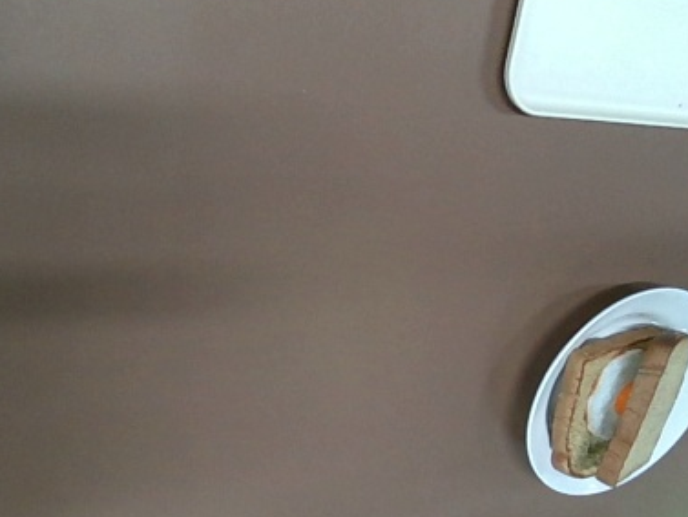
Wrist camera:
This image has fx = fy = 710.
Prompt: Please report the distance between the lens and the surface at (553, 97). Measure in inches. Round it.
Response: 21 inches

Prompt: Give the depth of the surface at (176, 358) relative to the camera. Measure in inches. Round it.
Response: 19 inches

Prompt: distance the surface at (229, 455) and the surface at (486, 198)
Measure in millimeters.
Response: 281 millimeters

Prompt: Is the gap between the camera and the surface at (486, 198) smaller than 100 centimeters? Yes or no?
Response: yes

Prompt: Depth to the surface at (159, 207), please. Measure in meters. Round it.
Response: 0.45 meters

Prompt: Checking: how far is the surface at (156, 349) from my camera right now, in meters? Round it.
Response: 0.48 meters

